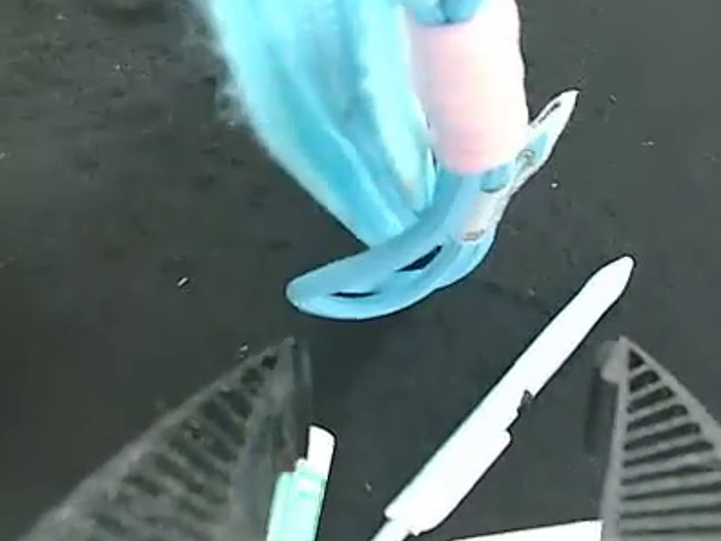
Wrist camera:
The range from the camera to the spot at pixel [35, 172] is 249 millimeters.
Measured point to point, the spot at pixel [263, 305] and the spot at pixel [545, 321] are 100 millimeters apart.
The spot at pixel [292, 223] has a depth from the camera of 269 millimeters.
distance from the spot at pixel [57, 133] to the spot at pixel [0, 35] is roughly 37 millimeters
